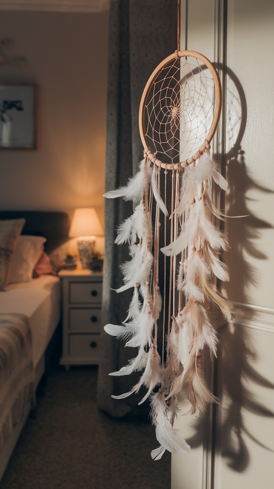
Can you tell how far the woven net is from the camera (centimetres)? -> 85.1 cm
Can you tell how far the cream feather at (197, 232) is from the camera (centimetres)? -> 77.0 cm
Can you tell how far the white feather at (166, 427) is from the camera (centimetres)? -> 80.8 cm
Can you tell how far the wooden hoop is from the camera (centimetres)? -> 75.2 cm
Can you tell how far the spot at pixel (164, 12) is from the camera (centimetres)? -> 113.6 cm
